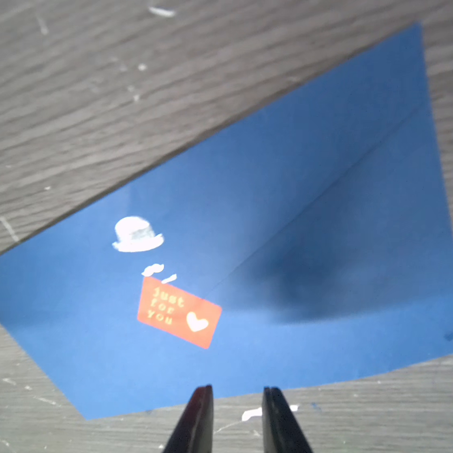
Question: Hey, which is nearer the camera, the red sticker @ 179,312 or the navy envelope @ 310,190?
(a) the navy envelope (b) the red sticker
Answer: a

